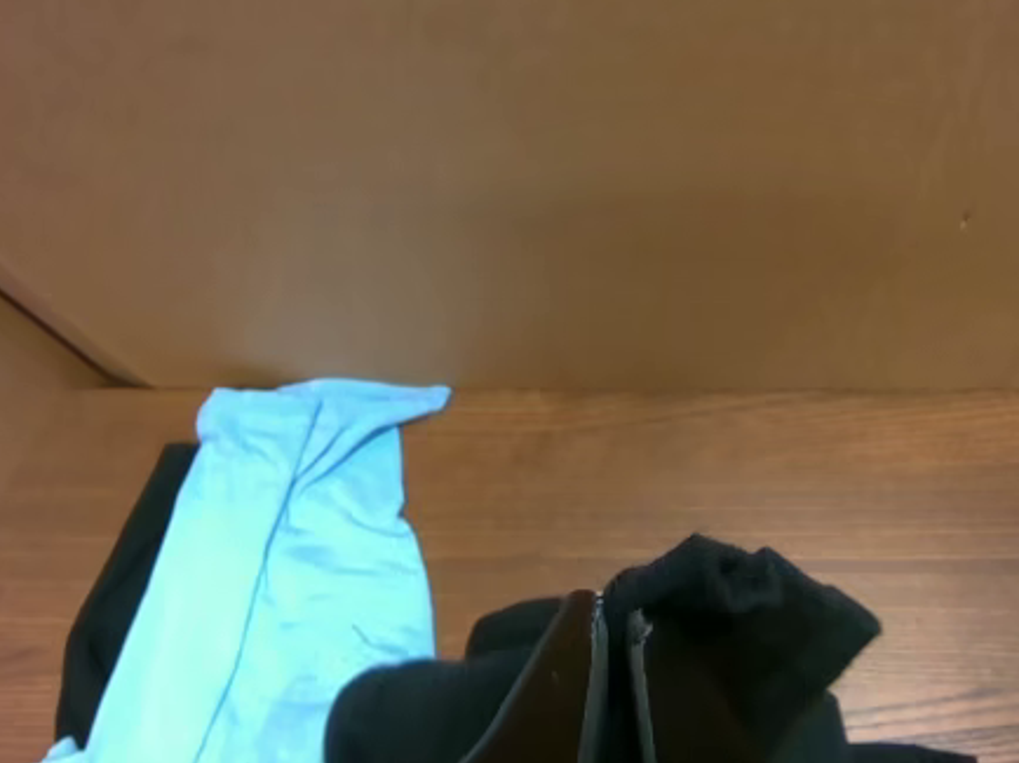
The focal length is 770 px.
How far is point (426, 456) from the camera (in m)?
0.691
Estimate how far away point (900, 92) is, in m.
0.416
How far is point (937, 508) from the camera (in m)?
0.622
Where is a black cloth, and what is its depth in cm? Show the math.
Position in the image: (106, 616)
Edge pixels: (58, 739), (171, 445)
Apparent size = sqrt((171 - 58)^2 + (739 - 445)^2) = 315 px
True size ≈ 24.6 cm
Depth = focal length * true size / apparent size = 770 * 24.6 / 315 = 60.1 cm
